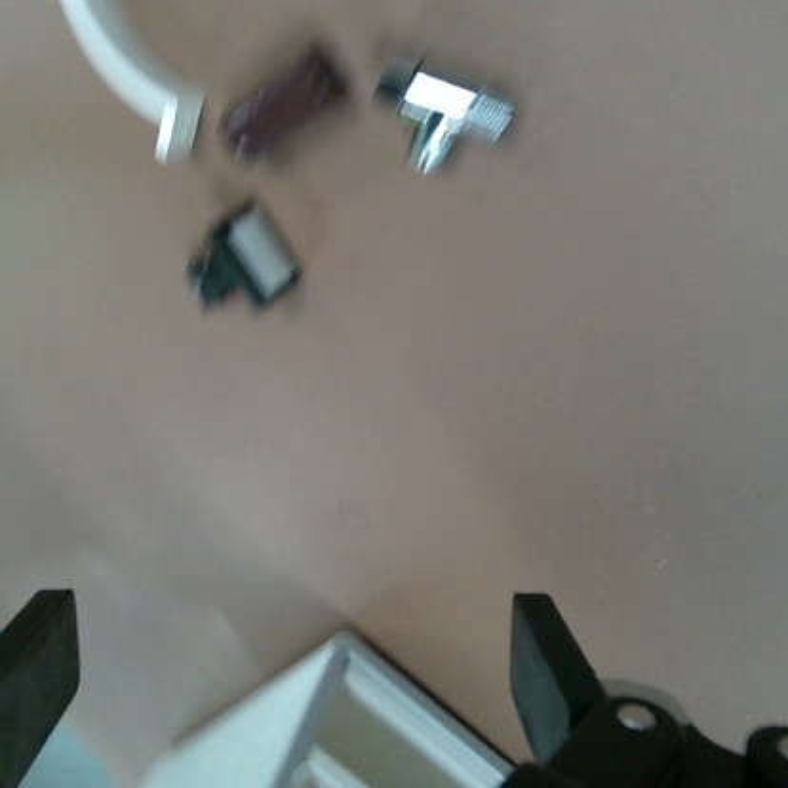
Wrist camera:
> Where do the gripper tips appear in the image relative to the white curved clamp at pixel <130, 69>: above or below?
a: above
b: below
b: below
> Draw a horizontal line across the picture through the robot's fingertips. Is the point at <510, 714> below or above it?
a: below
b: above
a: below
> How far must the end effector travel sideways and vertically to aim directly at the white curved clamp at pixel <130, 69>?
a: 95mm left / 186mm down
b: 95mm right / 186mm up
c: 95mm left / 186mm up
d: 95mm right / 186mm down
c: 95mm left / 186mm up
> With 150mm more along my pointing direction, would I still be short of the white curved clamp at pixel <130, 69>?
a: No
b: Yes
b: Yes
